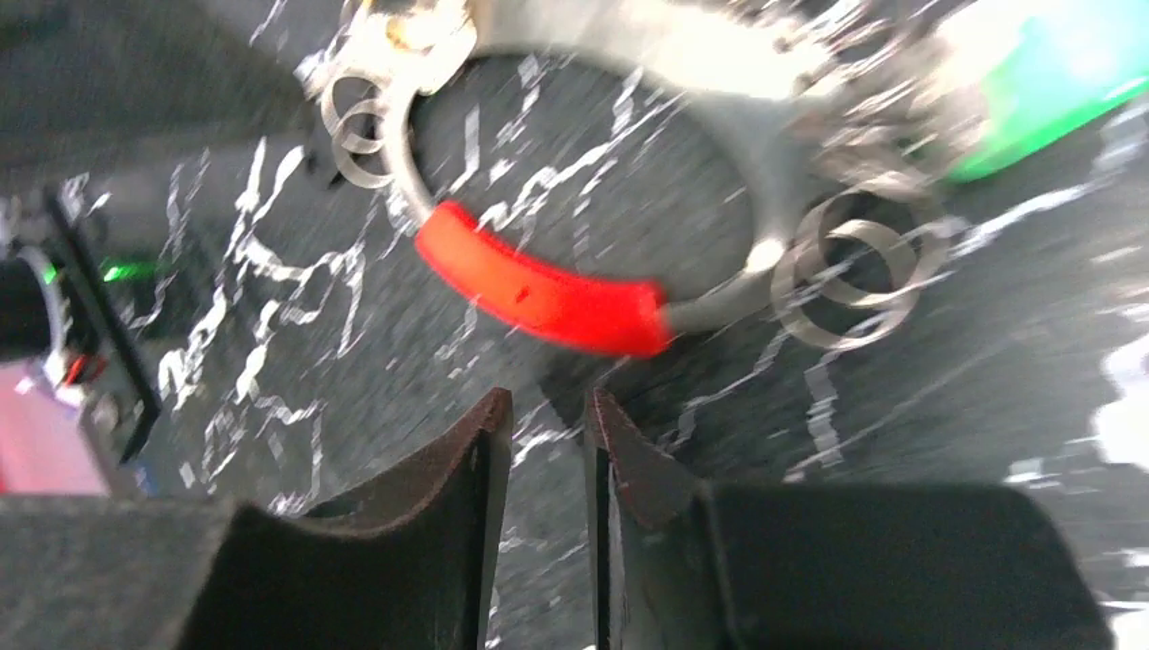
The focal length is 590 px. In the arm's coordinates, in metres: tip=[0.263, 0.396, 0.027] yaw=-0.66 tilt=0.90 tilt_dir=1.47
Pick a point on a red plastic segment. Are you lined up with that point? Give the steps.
Red plastic segment: at (596, 314)
Where the gripper would land if it went straight down: (569, 390)
Error right in the picture ≈ 0.012 m
Error up in the picture ≈ 0.022 m
Picture right, in the arm's axes = (cos(yaw), sin(yaw)) = (cos(-0.66), sin(-0.66)) = (0.790, -0.613)
Picture up, in the arm's axes = (-sin(yaw), cos(yaw)) = (0.613, 0.790)
Move = error right * picture right + error up * picture up = 0.012 * (0.790, -0.613) + 0.022 * (0.613, 0.790) = (0.023, 0.010) m
Target = tip + move = (0.263, 0.396) + (0.023, 0.010) = (0.286, 0.406) m
Distance to move = sqrt(0.023^2 + 0.010^2) = 0.025 m
Lined up (within 0.02 m)? 0.025 >= 0.02, so no
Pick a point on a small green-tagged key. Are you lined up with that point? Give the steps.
Small green-tagged key: at (1067, 73)
Where the gripper would land if it went straight down: (569, 390)
Error right in the picture ≈ 0.097 m
Error up in the picture ≈ 0.065 m
Picture right, in the arm's axes = (cos(yaw), sin(yaw)) = (cos(-0.66), sin(-0.66)) = (0.790, -0.613)
Picture up, in the arm's axes = (-sin(yaw), cos(yaw)) = (0.613, 0.790)
Move = error right * picture right + error up * picture up = 0.097 * (0.790, -0.613) + 0.065 * (0.613, 0.790) = (0.116, -0.008) m
Target = tip + move = (0.263, 0.396) + (0.116, -0.008) = (0.379, 0.388) m
Distance to move = sqrt(0.116^2 + (-0.008)^2) = 0.116 m
Lined up (within 0.02 m)? 0.116 >= 0.02, so no
